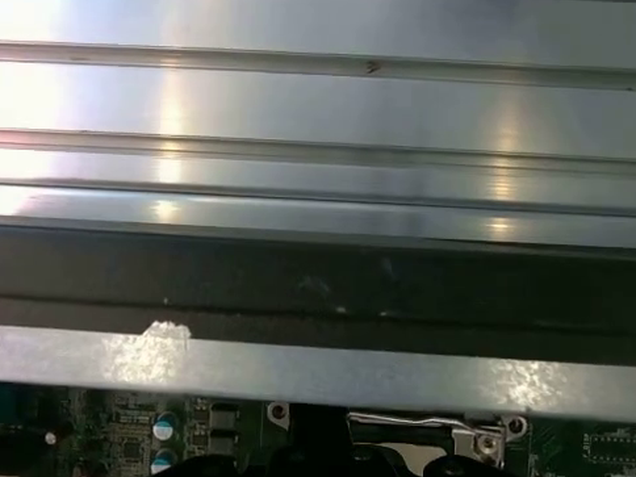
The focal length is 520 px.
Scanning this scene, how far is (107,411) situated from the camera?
0.681ft

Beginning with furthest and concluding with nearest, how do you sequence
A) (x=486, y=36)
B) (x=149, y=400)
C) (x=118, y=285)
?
1. (x=486, y=36)
2. (x=149, y=400)
3. (x=118, y=285)

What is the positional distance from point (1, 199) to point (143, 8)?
109 millimetres

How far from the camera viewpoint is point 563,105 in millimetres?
241

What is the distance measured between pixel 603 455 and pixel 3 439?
23.9cm

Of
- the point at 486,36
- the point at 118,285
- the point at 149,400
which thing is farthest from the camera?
the point at 486,36

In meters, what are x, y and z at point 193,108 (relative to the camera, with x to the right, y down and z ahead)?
(-0.057, -0.059, 0.233)

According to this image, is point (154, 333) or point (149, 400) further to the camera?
point (149, 400)

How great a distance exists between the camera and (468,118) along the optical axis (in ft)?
0.785

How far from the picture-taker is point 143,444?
209mm

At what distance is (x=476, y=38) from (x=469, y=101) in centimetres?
2.8

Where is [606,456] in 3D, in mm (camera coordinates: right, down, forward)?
(115, 87, 217)

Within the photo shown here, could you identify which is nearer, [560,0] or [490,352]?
[490,352]

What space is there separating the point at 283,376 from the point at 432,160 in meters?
0.195

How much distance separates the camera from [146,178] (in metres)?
0.233

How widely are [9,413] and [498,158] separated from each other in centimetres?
23.4

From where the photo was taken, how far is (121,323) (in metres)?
0.059

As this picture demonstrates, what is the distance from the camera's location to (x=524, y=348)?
61mm

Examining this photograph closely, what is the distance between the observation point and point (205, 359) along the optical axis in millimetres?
60

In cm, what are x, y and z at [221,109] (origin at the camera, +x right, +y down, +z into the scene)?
(-4.4, -5.9, 23.4)

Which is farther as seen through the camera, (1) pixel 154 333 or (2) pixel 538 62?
(2) pixel 538 62

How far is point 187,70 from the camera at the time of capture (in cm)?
23.1

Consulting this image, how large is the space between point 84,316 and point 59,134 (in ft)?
0.664
